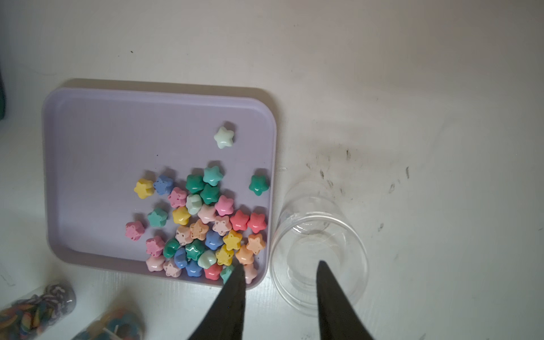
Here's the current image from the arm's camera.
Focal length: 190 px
the tray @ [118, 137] camera distance: 253 millimetres
pre-approach gripper alignment for the tray: left 213 millimetres, up 7 millimetres
